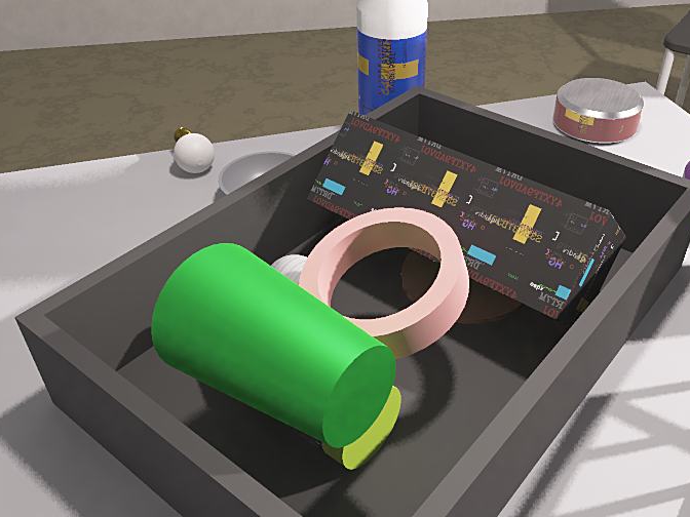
Of the can at column 598, row 111 and the cup at column 271, row 345, the one in front from the camera's view is the cup.
The distance from the camera to the bulb at column 192, row 151 minus the distance to the box at column 485, row 211 comes out to 18 cm.
Given the point at column 533, row 175 and the point at column 125, row 369, the farther one from the lens is the point at column 533, row 175.
